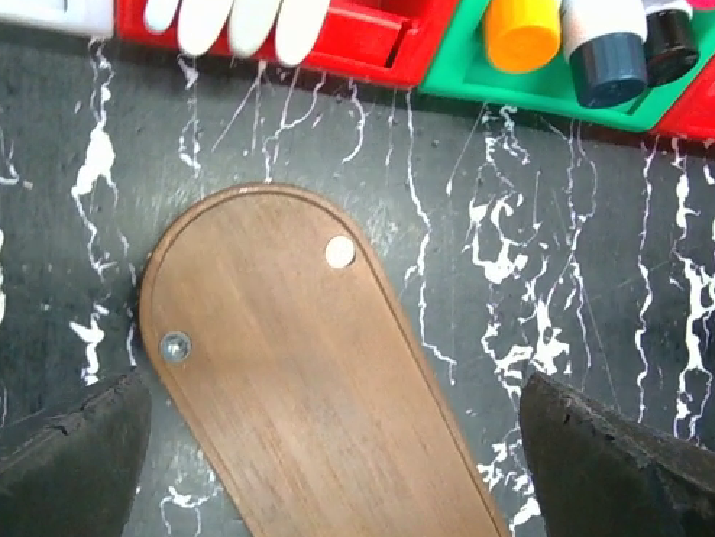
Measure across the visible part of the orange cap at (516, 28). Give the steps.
Real span ~ 2.7 cm
Edge pixels: (484, 28), (559, 28)
Apparent span = 559 - 484 = 75 px
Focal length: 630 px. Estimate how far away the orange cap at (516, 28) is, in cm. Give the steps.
Distance from the camera = focal length * real span / apparent span = 630 * 2.7 / 75 = 22.7 cm
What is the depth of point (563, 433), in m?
0.120
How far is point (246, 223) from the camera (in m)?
0.246
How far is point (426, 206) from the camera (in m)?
0.296
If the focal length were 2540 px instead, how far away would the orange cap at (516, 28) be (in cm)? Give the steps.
Distance from the camera = focal length * real span / apparent span = 2540 * 2.7 / 75 = 91.4 cm
